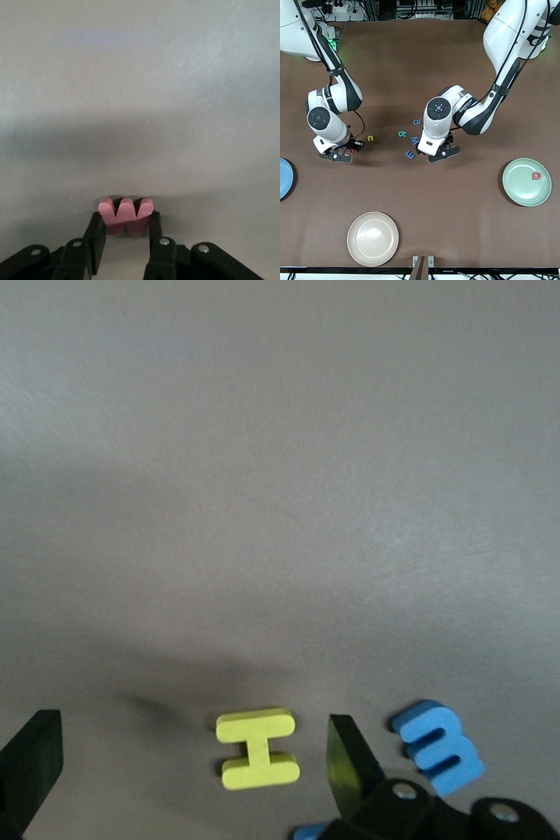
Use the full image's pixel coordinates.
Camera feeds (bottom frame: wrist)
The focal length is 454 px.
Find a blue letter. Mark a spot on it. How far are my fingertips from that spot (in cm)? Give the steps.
Where the fingertips would meet: at (196, 735), depth ≈ 16.4 cm
Blue letter: at (437, 747), depth ≈ 18.3 cm
Ahead = object depth − fingertip depth = 18.3 − 16.4 = 1.9 cm
Right of the fingertips ≈ 9.7 cm
Down from the fingertips ≈ 1.2 cm
Straight-line distance = √(ahead² + right² + down²) = √(1.9² + 9.7² + 1.2²) = 10.0 cm
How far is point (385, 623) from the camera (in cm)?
18.4
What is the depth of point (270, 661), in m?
0.18
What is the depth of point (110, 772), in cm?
18.8
